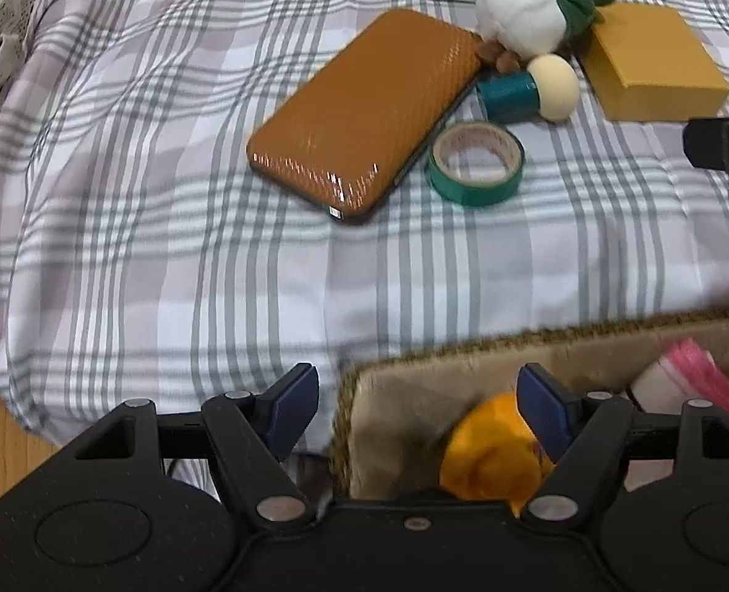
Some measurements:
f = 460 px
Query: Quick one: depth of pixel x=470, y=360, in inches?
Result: 7.9
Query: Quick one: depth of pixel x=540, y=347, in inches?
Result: 7.8
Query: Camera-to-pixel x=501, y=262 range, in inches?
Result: 8.0
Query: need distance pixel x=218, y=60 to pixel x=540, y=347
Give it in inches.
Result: 10.9
